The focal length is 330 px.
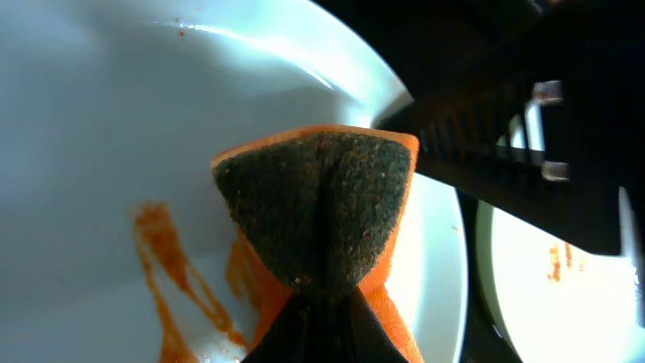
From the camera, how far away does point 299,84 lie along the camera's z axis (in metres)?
0.118

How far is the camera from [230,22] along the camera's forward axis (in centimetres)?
10.5

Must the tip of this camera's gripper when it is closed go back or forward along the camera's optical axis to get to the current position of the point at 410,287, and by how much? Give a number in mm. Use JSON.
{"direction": "forward", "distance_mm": 41}

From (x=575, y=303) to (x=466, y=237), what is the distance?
95mm

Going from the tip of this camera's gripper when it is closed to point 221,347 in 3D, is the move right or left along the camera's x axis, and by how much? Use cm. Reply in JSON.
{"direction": "left", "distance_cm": 3.2}

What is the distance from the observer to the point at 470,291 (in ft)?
0.498

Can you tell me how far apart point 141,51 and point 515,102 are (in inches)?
4.21

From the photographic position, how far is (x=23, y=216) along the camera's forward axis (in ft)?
0.264

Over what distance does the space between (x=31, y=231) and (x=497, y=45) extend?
127 mm

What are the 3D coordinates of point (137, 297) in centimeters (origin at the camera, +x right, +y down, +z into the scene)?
(-5.3, 3.3, 9.2)

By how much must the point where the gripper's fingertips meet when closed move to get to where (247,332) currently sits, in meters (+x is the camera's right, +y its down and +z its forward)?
(-0.024, 0.015, 0.010)

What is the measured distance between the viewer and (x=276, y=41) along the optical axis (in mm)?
112

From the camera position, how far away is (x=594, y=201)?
7.9cm

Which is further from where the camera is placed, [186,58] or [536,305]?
[536,305]

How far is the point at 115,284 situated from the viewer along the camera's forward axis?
89 mm

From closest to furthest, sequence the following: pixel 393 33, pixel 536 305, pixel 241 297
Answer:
pixel 241 297 → pixel 393 33 → pixel 536 305

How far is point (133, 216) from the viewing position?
0.092 metres

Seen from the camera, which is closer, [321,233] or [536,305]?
[321,233]

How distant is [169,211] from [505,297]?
15.4 cm

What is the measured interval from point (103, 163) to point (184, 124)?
2.4cm

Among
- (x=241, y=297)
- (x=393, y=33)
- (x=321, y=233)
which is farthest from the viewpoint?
(x=393, y=33)

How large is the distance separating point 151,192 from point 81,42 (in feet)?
0.144

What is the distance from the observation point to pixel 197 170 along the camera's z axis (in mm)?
101

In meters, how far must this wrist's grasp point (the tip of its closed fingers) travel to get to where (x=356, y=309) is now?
0.023

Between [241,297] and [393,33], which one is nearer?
[241,297]

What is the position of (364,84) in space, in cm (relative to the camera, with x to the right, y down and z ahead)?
(1.5, -3.7, 12.3)

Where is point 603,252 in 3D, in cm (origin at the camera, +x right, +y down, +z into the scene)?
(7.0, 1.8, 8.1)
